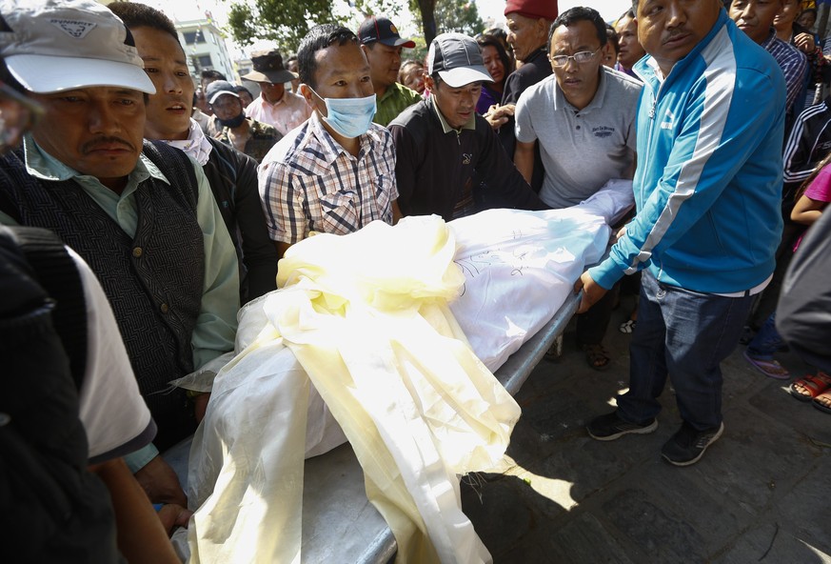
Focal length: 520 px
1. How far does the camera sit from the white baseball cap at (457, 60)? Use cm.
roughly 173.2 cm
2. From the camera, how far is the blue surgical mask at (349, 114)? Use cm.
roughly 145.7 cm
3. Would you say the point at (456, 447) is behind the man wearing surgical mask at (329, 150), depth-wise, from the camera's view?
no
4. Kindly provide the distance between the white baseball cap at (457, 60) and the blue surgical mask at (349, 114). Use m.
roughly 0.506 m
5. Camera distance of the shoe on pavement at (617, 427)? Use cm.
roughly 171.6 cm
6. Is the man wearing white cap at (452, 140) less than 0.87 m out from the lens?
no
